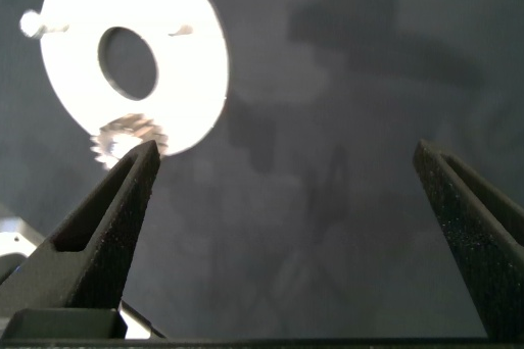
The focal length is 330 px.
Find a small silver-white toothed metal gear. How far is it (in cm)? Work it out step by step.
Position in the image: (132, 130)
Edge pixels: (91, 148), (160, 131)
Size in the image = sqrt((160 - 91)**2 + (148 - 131)**2) = 71 px
Actual size ~ 4.9 cm
Distance from the camera = focal length * actual size / size in the image = 330 * 4.9 / 71 = 22.8 cm
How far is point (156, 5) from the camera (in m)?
0.208
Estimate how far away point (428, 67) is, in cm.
19.1
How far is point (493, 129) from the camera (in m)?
0.195
